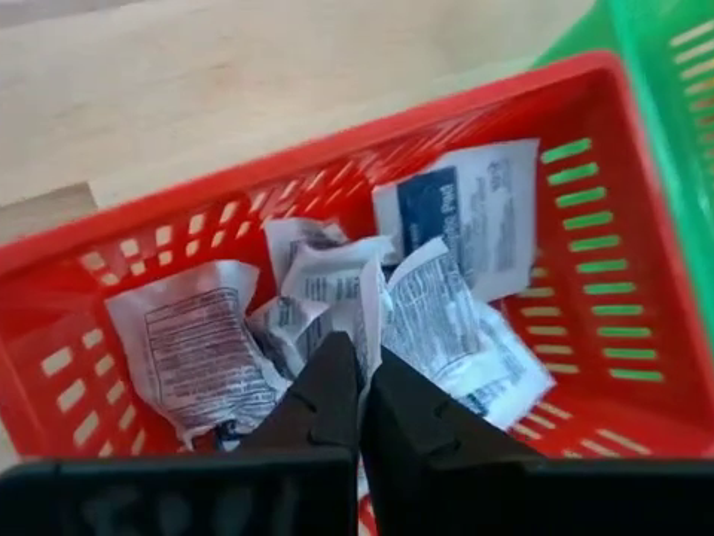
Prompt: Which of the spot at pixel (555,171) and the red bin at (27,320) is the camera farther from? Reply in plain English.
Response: Checking the spot at pixel (555,171) against the red bin at (27,320), the farther from the camera turns out to be the spot at pixel (555,171).

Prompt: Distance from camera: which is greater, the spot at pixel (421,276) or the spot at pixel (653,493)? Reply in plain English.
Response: Comparing the spot at pixel (653,493) and the spot at pixel (421,276), the more distant object is the spot at pixel (421,276).

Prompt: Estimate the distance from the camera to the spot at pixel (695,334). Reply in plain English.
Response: From the viewpoint of this photo, the spot at pixel (695,334) is 13.5 centimeters away.

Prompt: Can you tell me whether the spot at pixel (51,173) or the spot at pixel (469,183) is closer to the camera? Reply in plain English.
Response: Depth-wise, of the spot at pixel (51,173) and the spot at pixel (469,183), the nearer is the spot at pixel (51,173).

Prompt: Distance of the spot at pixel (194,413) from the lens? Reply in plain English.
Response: Looking through the camera, the spot at pixel (194,413) is about 11.5 centimeters away.

